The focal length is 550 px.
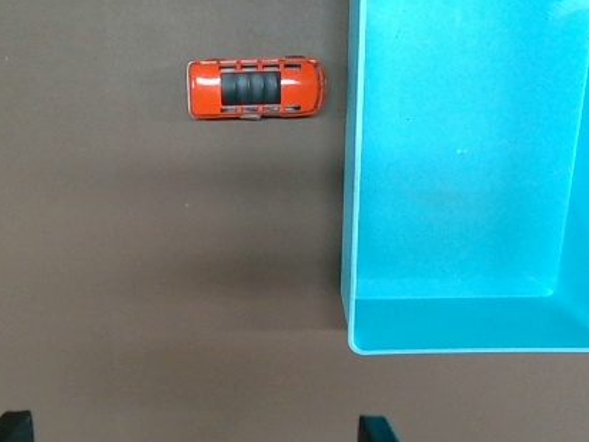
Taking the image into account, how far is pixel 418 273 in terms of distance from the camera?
0.577 meters

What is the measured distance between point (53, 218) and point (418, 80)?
379 mm

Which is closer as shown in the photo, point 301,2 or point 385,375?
point 301,2

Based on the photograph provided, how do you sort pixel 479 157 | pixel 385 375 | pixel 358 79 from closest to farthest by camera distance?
pixel 358 79 < pixel 479 157 < pixel 385 375

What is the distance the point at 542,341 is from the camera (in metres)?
0.503

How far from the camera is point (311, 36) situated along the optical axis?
0.515 m

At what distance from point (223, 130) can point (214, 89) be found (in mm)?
69

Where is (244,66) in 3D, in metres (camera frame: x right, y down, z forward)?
(-0.043, -0.133, 0.473)

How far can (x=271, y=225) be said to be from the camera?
0.553 meters

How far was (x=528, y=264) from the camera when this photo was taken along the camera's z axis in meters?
0.582

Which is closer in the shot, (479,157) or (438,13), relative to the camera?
(438,13)

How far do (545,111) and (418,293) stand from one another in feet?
0.692

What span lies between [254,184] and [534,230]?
28.2 centimetres

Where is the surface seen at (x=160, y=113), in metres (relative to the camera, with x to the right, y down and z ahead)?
(-0.128, -0.103, 0.518)

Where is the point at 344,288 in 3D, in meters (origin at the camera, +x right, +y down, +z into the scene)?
(0.046, 0.064, 0.525)

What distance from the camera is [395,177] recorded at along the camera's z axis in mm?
551

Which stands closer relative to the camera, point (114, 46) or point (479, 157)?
point (114, 46)

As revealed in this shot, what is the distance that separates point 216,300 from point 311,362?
12.4cm

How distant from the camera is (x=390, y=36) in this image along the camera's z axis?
0.518 metres

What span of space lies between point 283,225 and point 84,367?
0.863 ft

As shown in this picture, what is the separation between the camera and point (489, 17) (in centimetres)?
52.1

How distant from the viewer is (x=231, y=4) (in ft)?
1.645

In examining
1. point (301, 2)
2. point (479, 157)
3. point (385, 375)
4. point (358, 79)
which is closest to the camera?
point (358, 79)
